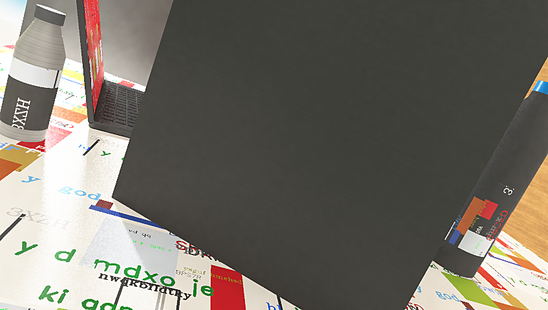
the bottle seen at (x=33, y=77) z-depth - 44 centimetres
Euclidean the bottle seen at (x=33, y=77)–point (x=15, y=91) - 3 centimetres
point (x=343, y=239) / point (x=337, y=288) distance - 5 centimetres
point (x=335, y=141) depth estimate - 33 centimetres
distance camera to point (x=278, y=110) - 35 centimetres
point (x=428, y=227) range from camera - 32 centimetres
